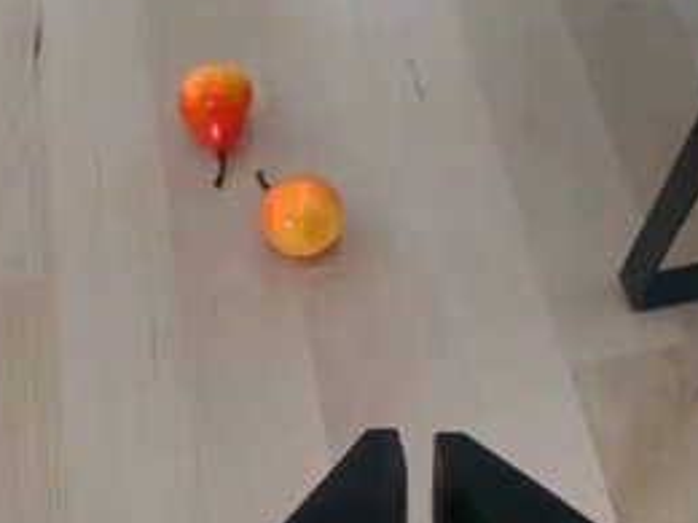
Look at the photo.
Q1. camera to the spot at (41, 113) distance pls
Give it in millimeters.
A1. 383 millimeters.

Q2. Find the depth of the spot at (608, 240). Give it in millimeters.
A2. 350 millimeters.

Q3. Camera-to-spot at (377, 272) range? Give it in millimeters.
A3. 344 millimeters.

Q4. How far from the camera would you say the spot at (500, 261) is? Give it in millimeters.
A4. 346 millimeters.

Q5. What is the distance between the spot at (103, 427) and the spot at (189, 113), measured point to point? Give it in millimeters.
A5. 132 millimeters.

